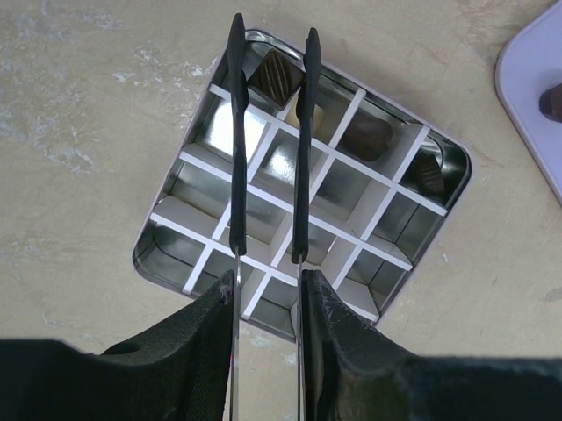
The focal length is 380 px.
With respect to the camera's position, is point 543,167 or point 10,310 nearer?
point 543,167

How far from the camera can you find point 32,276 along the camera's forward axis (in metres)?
0.319

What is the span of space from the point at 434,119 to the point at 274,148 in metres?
0.127

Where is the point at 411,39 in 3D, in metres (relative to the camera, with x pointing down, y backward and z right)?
(-0.127, -0.276, 0.097)

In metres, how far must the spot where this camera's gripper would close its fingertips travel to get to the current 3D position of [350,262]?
0.127

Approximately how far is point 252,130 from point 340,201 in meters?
0.088

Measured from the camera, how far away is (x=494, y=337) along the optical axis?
342mm

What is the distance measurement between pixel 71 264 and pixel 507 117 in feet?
1.224

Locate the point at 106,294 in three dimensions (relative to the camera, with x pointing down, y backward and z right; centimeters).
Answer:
(7.1, -32.4, -14.7)

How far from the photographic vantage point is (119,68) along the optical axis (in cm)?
27.9

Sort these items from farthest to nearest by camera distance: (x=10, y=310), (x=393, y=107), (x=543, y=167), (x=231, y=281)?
1. (x=10, y=310)
2. (x=543, y=167)
3. (x=393, y=107)
4. (x=231, y=281)

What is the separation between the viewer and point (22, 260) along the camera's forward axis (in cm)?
31.5

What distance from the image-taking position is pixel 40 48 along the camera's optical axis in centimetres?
27.5

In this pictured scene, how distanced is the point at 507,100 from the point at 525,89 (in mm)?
18

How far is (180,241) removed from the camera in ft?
1.001

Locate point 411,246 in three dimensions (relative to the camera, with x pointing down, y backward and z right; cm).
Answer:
(2.7, -27.9, 9.8)

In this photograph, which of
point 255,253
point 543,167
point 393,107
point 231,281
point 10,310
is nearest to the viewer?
point 231,281

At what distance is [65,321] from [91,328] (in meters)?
0.023

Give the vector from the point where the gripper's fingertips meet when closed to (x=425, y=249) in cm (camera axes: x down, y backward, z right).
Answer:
(0.1, -11.2, 10.3)

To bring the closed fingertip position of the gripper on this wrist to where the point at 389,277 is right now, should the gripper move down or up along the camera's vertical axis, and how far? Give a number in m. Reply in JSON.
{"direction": "down", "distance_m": 0.025}

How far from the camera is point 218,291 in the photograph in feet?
0.386

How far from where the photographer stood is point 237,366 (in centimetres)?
34.2

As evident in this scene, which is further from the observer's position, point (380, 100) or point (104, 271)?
point (104, 271)

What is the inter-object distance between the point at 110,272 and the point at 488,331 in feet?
1.122

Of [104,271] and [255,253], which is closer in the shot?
[255,253]

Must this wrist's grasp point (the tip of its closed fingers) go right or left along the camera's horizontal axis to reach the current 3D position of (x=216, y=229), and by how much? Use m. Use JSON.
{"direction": "left", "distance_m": 0.042}

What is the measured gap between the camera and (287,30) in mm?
274
